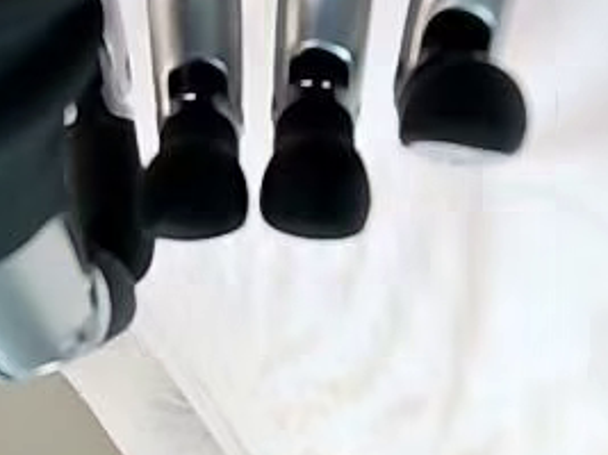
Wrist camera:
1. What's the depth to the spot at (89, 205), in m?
0.123m
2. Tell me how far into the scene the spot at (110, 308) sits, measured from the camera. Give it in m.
0.113m
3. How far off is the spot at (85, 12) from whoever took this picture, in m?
0.069m
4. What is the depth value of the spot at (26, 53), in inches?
2.5in
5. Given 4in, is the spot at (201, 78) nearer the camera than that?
no
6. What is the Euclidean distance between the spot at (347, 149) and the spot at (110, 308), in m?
0.053m
